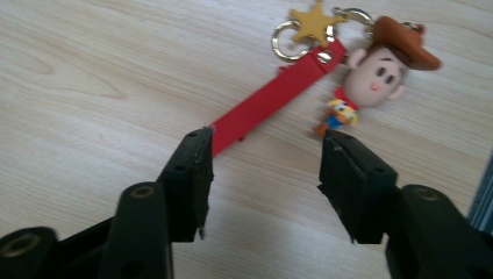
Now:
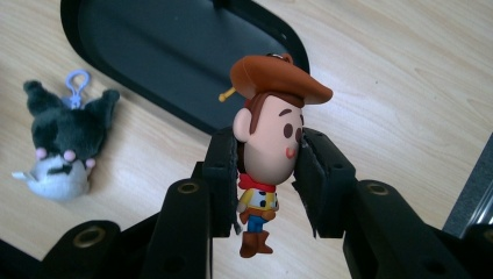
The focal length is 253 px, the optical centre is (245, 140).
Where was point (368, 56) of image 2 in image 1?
out of view
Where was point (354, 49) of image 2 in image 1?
out of view
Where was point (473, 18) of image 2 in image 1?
out of view
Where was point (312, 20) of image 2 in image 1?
out of view
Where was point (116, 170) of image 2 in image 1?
out of view
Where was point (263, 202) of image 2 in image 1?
moved
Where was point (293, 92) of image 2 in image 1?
moved
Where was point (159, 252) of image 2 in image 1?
on the gripper
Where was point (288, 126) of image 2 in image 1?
moved
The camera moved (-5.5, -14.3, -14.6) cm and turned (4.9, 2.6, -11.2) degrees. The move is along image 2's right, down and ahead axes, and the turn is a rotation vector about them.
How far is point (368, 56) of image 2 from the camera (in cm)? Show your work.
Same point in image 1: out of view, so can't triangulate
Depth ~ 31.1 cm
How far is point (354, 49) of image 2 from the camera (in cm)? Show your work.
Same point in image 1: out of view, so can't triangulate
Depth ~ 31.1 cm
